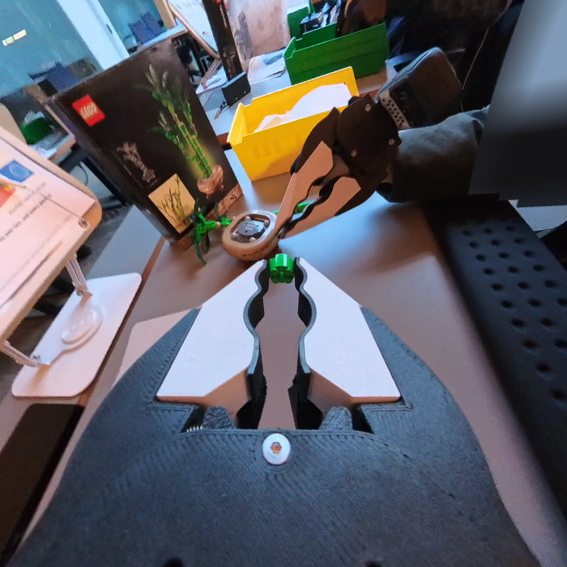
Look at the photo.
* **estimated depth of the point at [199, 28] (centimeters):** 98
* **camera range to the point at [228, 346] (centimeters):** 8
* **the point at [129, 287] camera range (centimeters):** 45
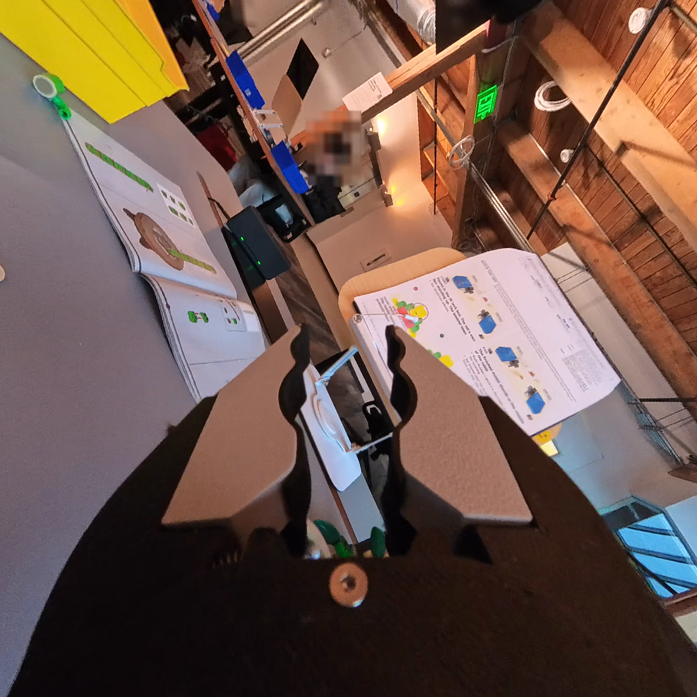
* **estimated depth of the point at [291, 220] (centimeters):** 284
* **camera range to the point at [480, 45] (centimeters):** 313
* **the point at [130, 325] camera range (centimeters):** 26
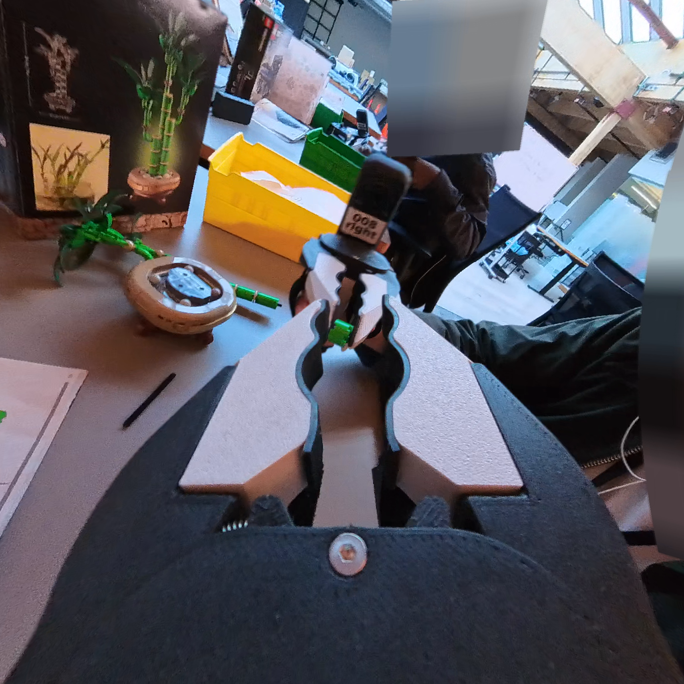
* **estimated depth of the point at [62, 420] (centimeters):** 26
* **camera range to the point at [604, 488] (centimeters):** 33
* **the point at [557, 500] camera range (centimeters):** 6
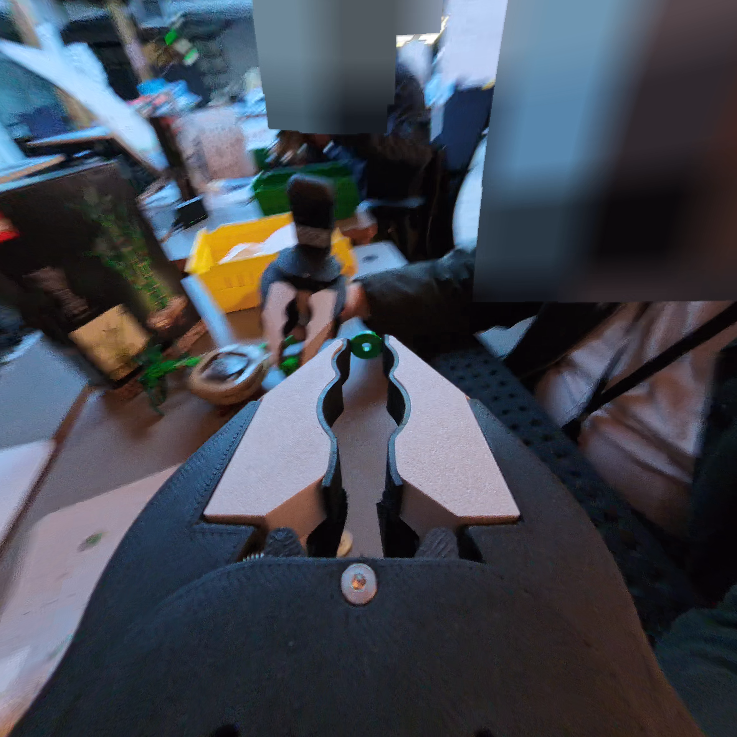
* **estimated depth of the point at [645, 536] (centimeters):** 26
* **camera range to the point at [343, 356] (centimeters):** 12
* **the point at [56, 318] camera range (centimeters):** 36
